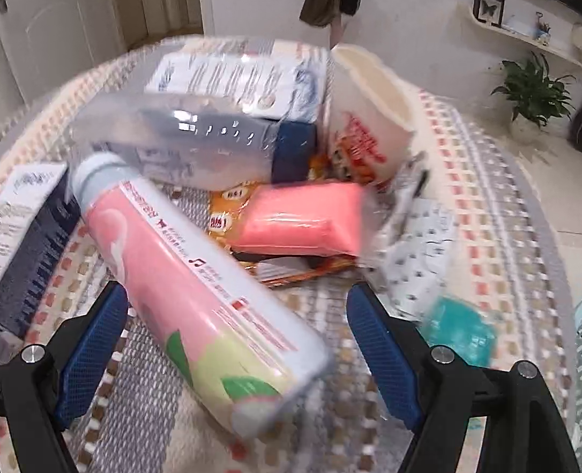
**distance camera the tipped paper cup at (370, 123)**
5.9 inches

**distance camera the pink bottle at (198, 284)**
4.2 inches

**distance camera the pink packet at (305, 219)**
5.6 inches

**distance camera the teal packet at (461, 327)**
4.9 inches

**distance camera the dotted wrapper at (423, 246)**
6.8 inches

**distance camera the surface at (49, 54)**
45.8 inches

